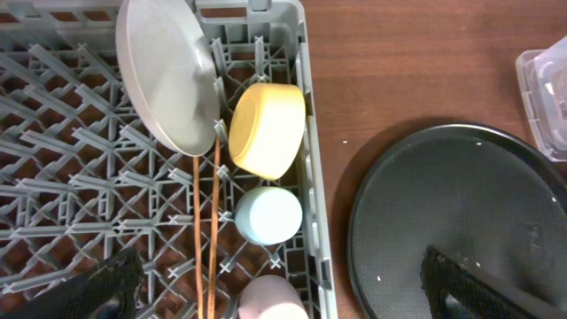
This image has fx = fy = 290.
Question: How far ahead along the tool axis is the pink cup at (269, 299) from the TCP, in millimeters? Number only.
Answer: 132

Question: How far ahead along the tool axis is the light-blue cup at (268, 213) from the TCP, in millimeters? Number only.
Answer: 174

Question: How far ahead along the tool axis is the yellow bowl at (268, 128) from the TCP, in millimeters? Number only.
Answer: 207

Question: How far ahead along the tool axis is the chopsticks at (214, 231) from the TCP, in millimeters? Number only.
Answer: 221

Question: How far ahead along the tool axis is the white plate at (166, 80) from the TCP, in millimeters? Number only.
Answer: 267

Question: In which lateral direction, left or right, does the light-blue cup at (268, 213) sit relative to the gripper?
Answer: left

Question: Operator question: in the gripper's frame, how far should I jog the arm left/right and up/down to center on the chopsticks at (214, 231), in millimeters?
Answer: 89 left and 174 down

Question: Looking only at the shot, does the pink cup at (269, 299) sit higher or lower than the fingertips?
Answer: lower

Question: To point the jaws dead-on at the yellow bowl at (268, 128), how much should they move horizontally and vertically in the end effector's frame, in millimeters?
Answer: 15 left and 28 down

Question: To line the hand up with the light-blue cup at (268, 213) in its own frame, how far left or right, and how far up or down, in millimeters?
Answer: 15 left and 110 down

